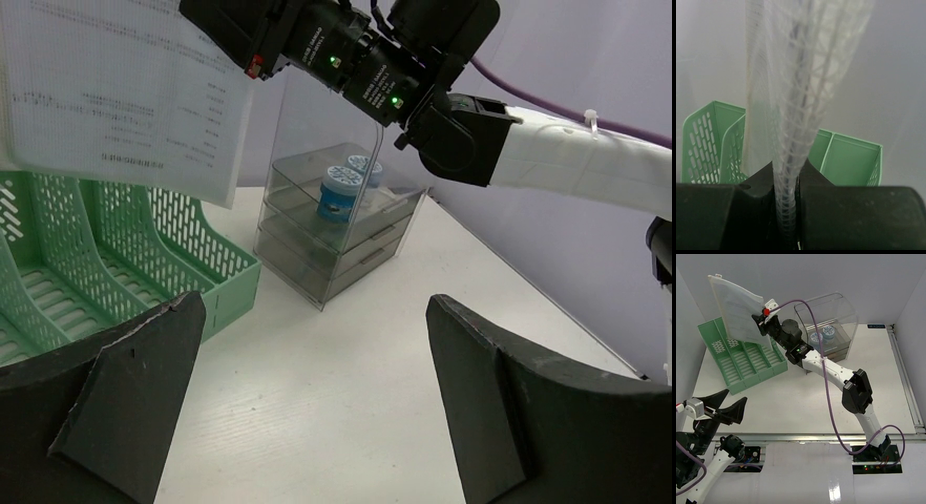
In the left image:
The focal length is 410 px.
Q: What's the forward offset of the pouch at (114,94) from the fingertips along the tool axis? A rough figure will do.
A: Around 11 in
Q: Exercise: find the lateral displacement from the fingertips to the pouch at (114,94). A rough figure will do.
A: Left by 8 in
